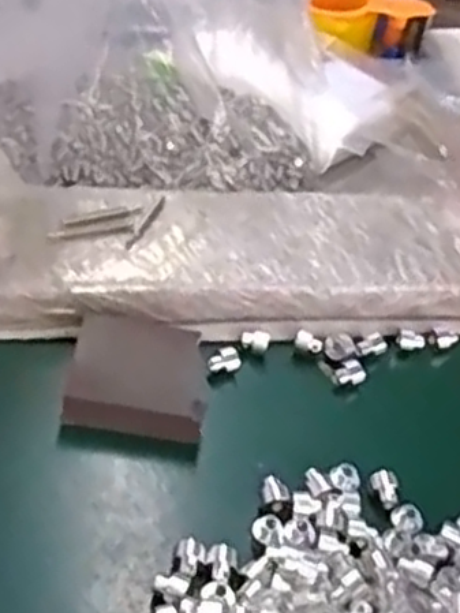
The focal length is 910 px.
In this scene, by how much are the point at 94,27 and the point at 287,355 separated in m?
0.352

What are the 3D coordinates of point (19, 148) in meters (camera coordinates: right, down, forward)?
(-0.169, -0.128, 0.712)

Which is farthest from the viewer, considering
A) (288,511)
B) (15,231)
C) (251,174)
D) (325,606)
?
(251,174)

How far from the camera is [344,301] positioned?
0.621 metres

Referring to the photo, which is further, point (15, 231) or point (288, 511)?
point (15, 231)

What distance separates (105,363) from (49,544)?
106mm

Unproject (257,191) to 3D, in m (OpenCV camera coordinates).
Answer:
(0.020, -0.086, 0.674)

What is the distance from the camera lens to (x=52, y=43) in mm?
767

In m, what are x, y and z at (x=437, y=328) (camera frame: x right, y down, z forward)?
(0.141, 0.013, 0.641)

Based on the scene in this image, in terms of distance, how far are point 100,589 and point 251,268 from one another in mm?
229

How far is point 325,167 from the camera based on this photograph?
28.98 inches

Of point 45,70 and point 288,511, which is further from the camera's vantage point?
point 45,70

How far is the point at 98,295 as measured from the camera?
576mm

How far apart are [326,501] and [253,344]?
4.65 inches

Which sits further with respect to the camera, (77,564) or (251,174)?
(251,174)

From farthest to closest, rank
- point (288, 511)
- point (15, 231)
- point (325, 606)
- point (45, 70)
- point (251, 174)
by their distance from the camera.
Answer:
point (45, 70) → point (251, 174) → point (15, 231) → point (288, 511) → point (325, 606)

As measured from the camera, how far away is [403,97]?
79.4cm

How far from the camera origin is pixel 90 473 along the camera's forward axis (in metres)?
0.526

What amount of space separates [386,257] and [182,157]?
169 millimetres

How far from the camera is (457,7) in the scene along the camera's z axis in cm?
100.3

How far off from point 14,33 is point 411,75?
14.42 inches

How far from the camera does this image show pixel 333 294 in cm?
61.7

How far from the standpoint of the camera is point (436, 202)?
0.697 m
